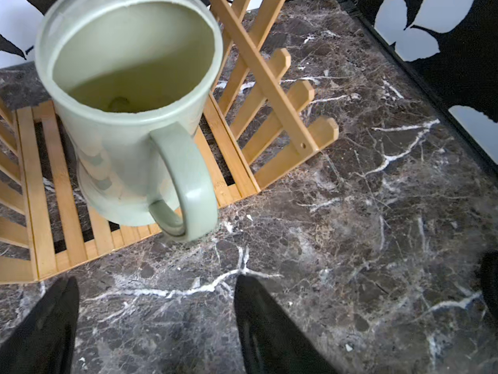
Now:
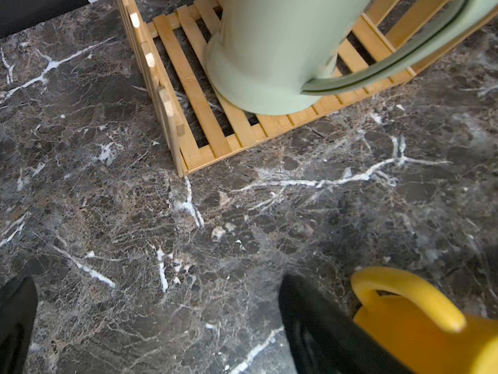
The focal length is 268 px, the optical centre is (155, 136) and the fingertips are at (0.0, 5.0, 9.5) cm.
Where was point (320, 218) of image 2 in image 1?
[164, 332]
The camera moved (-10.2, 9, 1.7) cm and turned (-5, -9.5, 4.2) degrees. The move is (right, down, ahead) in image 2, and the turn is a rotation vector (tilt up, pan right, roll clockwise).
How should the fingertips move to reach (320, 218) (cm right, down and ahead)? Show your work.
Same point in image 1: (164, 332)
Lens distortion: small
Without the rotation = (164, 332) rotated by (5, 9.5, -4.2) degrees = (220, 299)
Parallax in x = 220 - 320 = -100 px
Pixels from centre = 220 - 155 = 65 px
Depth = (focal length × move right - pixels from centre × move ahead) / parallax = (268 × (-10.2) - 65 × 1.7) / (-100) = (-2733.6 - 110.5) / (-100) = -2844.1 / (-100) = 28.4 cm
Right of the camera ≈ 17.5 cm
Down from the camera ≈ 8.2 cm
Offset = (right, down, depth) - fingertips = (17.5, 8.2, 28.4) - (0.0, 5.0, 9.5) = (17.5, 3.2, 18.9) cm
Would closing now pinch that exact spot? no
